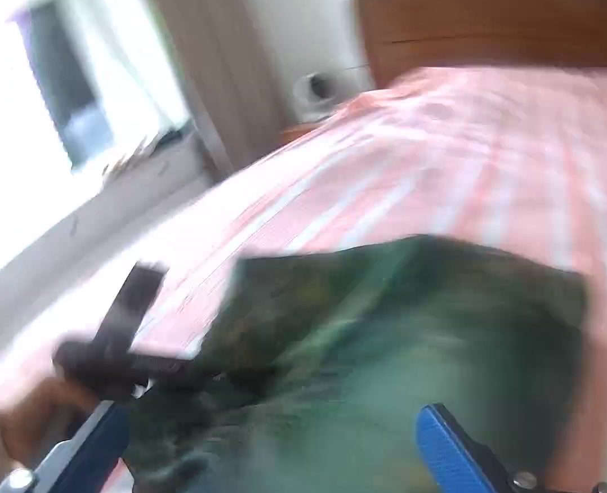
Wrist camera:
**Question:** quick q: the point at (263, 163) farther from cam than the point at (209, 33)? (Y/N)
**Answer:** N

**Question:** Report the depth value at the point at (139, 99). Use centimetres.
**Answer:** 223 centimetres

**Question:** I need to know which of the point at (61, 312) and the point at (188, 190) is farther from the camera.
**Answer:** the point at (188, 190)

**Question:** Depth of the point at (172, 61) from the viewer (centimetres)?
**Answer:** 177 centimetres

**Question:** Report the depth value at the point at (263, 47). Use centimetres.
**Answer:** 216 centimetres

**Question:** Please estimate how far the point at (188, 190) lies from the point at (139, 99). Use centimetres.
**Answer:** 89 centimetres

